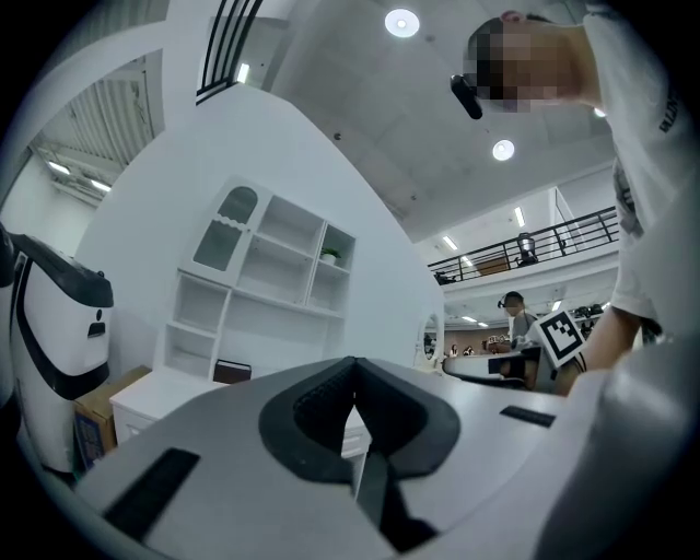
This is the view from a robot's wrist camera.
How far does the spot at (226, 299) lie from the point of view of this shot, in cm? 68.9
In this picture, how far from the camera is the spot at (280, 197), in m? 0.956
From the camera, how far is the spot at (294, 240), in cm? 119.7
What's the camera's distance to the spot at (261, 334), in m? 0.946
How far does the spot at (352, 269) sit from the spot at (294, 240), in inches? 19.5
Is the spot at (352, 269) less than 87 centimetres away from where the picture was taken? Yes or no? no
